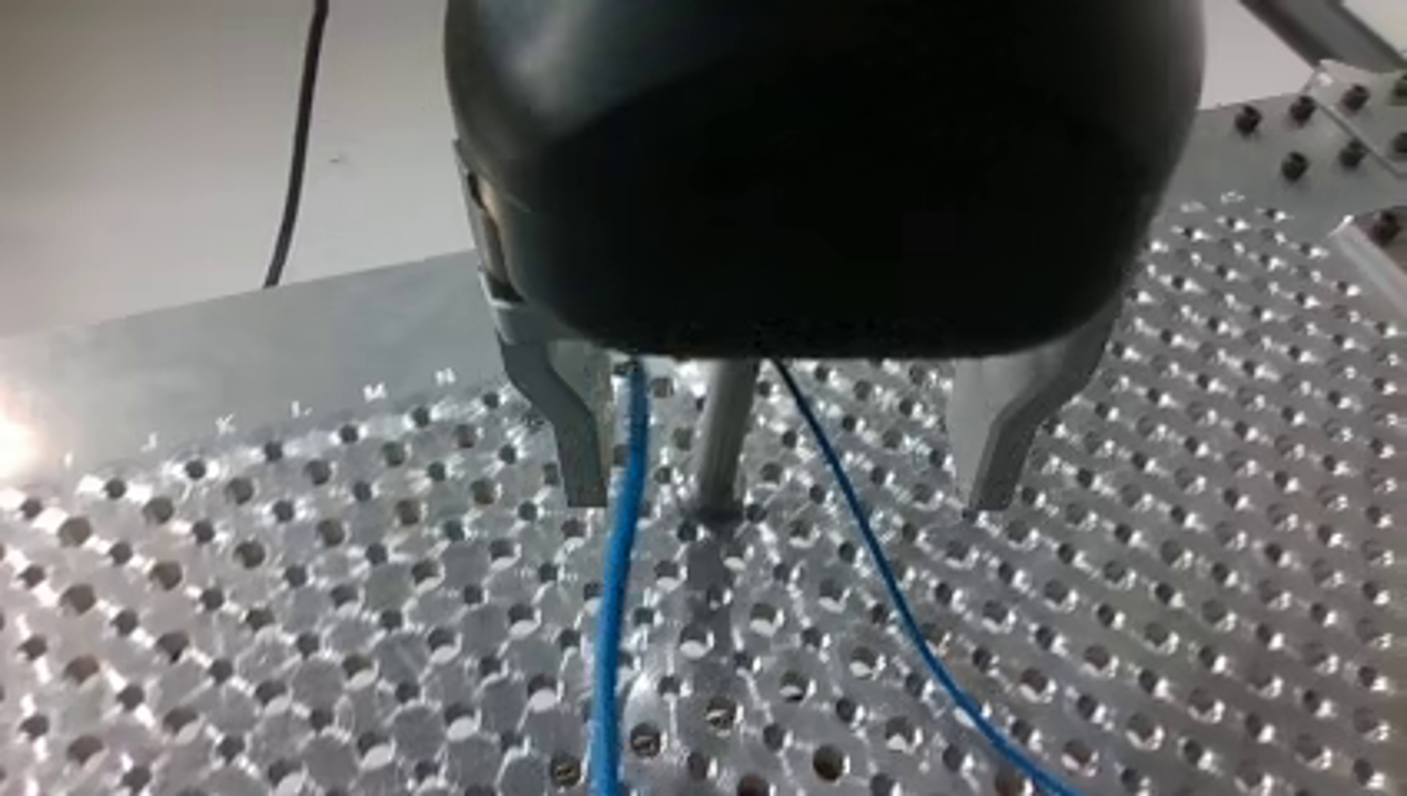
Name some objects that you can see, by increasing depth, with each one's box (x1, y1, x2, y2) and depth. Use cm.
1. metal rod: [697, 358, 760, 521], 24.3 cm
2. black screw: [630, 726, 664, 760], 24.5 cm

